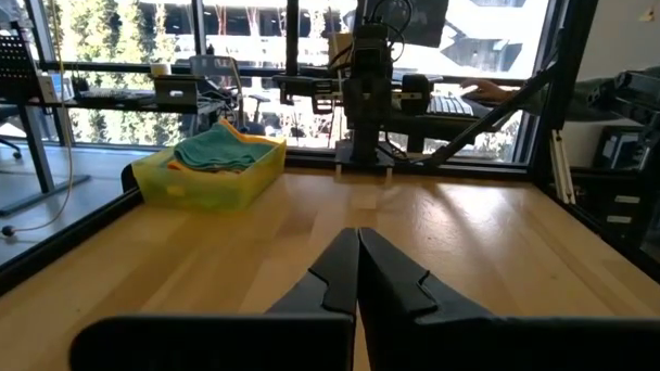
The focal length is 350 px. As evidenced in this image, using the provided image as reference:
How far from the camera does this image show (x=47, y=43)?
2767 millimetres

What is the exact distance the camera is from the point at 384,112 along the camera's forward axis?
22.39 inches

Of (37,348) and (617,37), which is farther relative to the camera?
(617,37)

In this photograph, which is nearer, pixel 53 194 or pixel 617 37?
pixel 617 37

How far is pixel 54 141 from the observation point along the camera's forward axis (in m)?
3.346

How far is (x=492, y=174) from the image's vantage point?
722 mm

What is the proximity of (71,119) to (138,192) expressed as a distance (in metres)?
3.472

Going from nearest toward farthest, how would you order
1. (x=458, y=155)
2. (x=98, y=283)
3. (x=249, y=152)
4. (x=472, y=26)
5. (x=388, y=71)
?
(x=98, y=283) → (x=388, y=71) → (x=249, y=152) → (x=458, y=155) → (x=472, y=26)

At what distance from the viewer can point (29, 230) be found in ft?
6.931

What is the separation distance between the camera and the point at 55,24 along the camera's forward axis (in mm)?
2705

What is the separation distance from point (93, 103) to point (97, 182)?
1.156 metres

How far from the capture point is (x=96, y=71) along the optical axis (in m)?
2.859

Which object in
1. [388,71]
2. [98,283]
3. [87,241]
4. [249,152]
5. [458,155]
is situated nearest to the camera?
[98,283]

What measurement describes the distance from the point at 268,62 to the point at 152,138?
1.375 meters

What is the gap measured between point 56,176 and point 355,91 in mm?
3255

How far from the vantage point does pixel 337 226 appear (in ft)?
1.660

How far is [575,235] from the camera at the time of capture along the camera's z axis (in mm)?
498

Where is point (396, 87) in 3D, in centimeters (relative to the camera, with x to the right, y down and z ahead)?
(11.0, -16.2, 57.8)

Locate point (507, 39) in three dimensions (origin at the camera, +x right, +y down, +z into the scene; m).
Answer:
(1.257, -1.034, 2.478)

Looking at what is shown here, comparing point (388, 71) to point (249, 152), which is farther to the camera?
point (249, 152)

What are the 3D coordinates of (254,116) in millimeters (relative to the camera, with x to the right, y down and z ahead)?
(-594, -543, 2764)

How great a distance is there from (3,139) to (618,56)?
480.7cm

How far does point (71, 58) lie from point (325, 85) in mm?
3225
